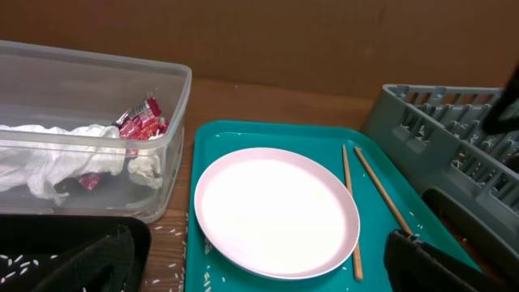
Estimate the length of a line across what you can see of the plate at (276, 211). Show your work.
Actual size ≈ 18.1 cm
Opposite edges: (201, 176), (351, 251)
Size in the image = √((351 - 201)² + (251 - 176)²) = 168 px
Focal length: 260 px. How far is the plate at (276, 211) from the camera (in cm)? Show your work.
Depth = focal length × actual size / size in the image = 260 × 18.1 / 168 = 28.0 cm
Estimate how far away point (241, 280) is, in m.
0.239
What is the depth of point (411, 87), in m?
0.476
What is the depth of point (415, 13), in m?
0.553
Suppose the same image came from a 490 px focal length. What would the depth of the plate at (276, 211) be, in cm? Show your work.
Depth = focal length × actual size / size in the image = 490 × 18.1 / 168 = 52.8 cm
